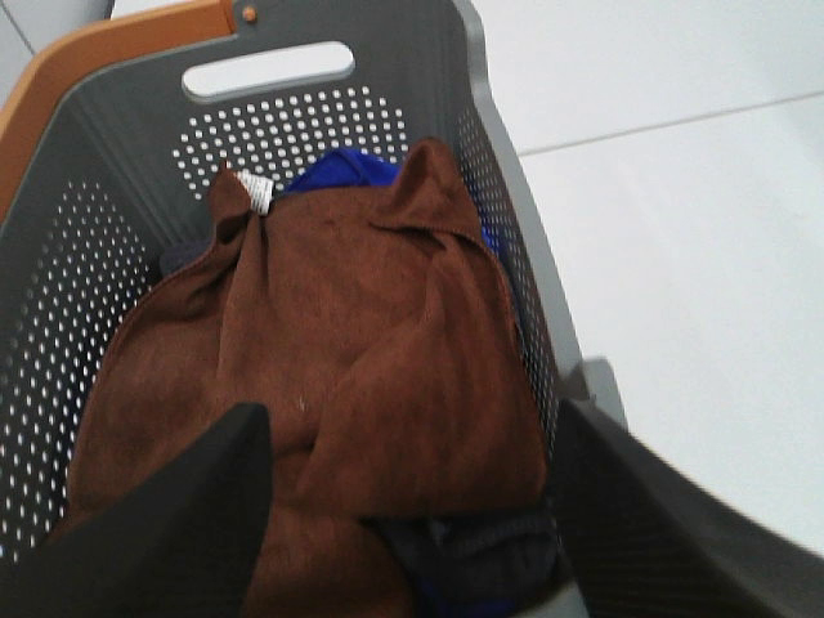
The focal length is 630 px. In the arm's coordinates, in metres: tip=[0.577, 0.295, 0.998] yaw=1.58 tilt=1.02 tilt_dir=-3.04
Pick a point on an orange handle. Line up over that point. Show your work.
Orange handle: at (101, 44)
Where the gripper would land: below the picture
Gap right in the picture ≈ -0.204 m
Gap up in the picture ≈ 0.309 m
Picture right, in the arm's axes = (cos(yaw), sin(yaw)) = (cos(1.58), sin(1.58)) = (-0.009, 1.000)
Picture up, in the arm's axes = (-sin(yaw), cos(yaw)) = (-1.000, -0.009)
Move = gap right × picture right + gap up × picture up = -0.204 × (-0.009, 1.000) + 0.309 × (-1.000, -0.009) = (-0.307, -0.207) m
New position = tip + move = (0.577, 0.295) + (-0.307, -0.207) = (0.270, 0.088) m
Length of the move = √((-0.307)² + (-0.207)²) = 0.370 m
Lined up already (within 0.02 m)? 0.370 ≥ 0.02, so no
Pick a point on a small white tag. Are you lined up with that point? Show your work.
Small white tag: at (259, 187)
Where the gripper would land: below the picture
Gap right in the picture ≈ -0.135 m
Gap up in the picture ≈ 0.287 m
Picture right, in the arm's axes = (cos(yaw), sin(yaw)) = (cos(1.58), sin(1.58)) = (-0.009, 1.000)
Picture up, in the arm's axes = (-sin(yaw), cos(yaw)) = (-1.000, -0.009)
Move = gap right × picture right + gap up × picture up = -0.135 × (-0.009, 1.000) + 0.287 × (-1.000, -0.009) = (-0.286, -0.138) m
New position = tip + move = (0.577, 0.295) + (-0.286, -0.138) = (0.291, 0.157) m
Length of the move = √((-0.286)² + (-0.138)²) = 0.318 m
Lined up (within 0.02 m)? 0.318 ≥ 0.02, so no
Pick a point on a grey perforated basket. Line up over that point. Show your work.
Grey perforated basket: at (130, 151)
Where the gripper would land: below the picture
Gap right in the picture ≈ -0.215 m
Gap up in the picture ≈ 0.292 m
Picture right, in the arm's axes = (cos(yaw), sin(yaw)) = (cos(1.58), sin(1.58)) = (-0.009, 1.000)
Picture up, in the arm's axes = (-sin(yaw), cos(yaw)) = (-1.000, -0.009)
Move = gap right × picture right + gap up × picture up = -0.215 × (-0.009, 1.000) + 0.292 × (-1.000, -0.009) = (-0.290, -0.218) m
New position = tip + move = (0.577, 0.295) + (-0.290, -0.218) = (0.287, 0.077) m
Length of the move = √((-0.290)² + (-0.218)²) = 0.363 m
Lined up already (within 0.02 m)? 0.363 ≥ 0.02, so no
